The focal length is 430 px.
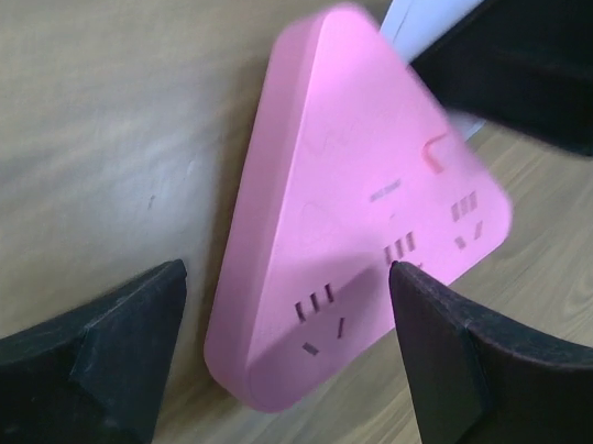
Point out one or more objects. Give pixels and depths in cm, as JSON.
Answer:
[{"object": "pink triangular socket block", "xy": [355, 206], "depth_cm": 14.2}]

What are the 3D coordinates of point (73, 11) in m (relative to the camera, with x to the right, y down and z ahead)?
(-0.075, -0.070, 0.144)

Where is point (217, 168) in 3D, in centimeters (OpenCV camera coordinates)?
(-3.0, -2.0, 16.4)

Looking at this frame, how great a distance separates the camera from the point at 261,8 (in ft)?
0.588

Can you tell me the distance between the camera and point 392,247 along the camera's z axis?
0.507ft

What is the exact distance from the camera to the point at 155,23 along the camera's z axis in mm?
157

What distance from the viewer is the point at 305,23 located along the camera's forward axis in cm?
13.6

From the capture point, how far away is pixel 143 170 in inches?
5.94

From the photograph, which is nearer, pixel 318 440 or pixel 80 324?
pixel 80 324

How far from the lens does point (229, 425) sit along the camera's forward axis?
0.158m

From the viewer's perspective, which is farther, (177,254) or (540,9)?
(177,254)

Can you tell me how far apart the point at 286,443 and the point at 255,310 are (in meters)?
0.075

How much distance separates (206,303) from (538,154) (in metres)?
0.230

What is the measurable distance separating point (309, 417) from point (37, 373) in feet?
0.421

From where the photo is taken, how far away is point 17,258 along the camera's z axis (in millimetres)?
131

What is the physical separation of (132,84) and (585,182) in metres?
0.299

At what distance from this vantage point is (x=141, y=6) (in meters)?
0.155
